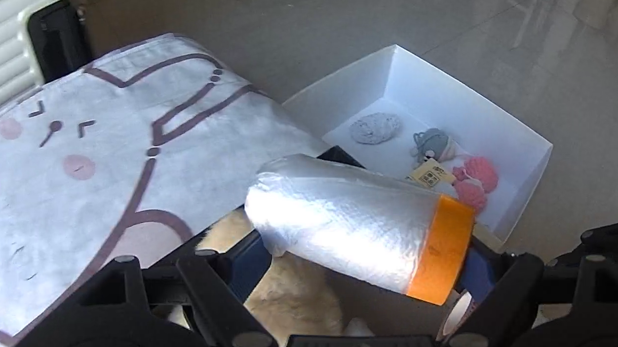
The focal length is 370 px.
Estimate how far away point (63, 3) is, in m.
0.31
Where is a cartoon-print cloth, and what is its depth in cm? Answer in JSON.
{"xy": [127, 155], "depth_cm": 30.2}
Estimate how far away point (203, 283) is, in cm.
7.9
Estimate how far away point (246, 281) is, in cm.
11.3
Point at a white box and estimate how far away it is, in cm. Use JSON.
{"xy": [390, 80], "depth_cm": 65.0}
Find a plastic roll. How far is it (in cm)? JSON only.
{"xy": [395, 235], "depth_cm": 12.1}
